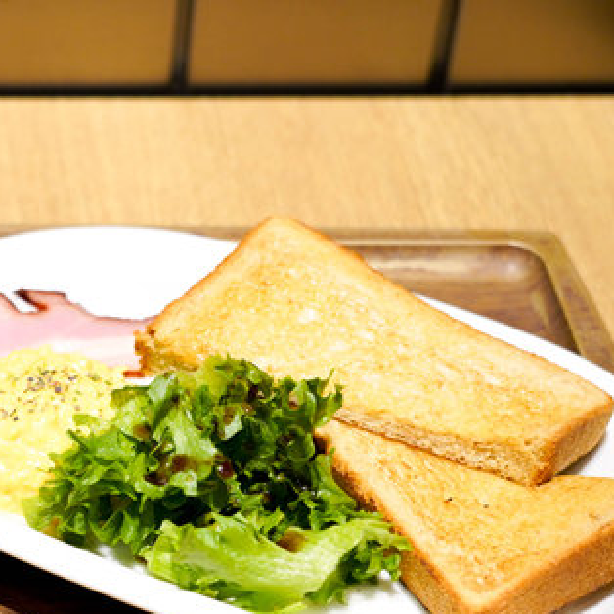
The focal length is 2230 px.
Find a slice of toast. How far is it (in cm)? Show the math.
Location: (380, 356)
Edges: (196, 286), (599, 438)
Size in pixels = √((599 - 196)² + (438 - 286)²) = 431 px
True size ≈ 13.9 cm
Distance = focal length × true size / size in pixels = 2230 × 13.9 / 431 = 71.9 cm
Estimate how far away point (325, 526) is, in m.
0.663
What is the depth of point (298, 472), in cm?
67.1
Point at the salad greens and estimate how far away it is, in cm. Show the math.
Location: (219, 491)
Edges: (55, 456), (407, 542)
Size in pixels = √((407 - 55)² + (542 - 456)²) = 362 px
True size ≈ 10.7 cm
Distance = focal length × true size / size in pixels = 2230 × 10.7 / 362 = 65.9 cm
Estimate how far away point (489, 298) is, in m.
0.792
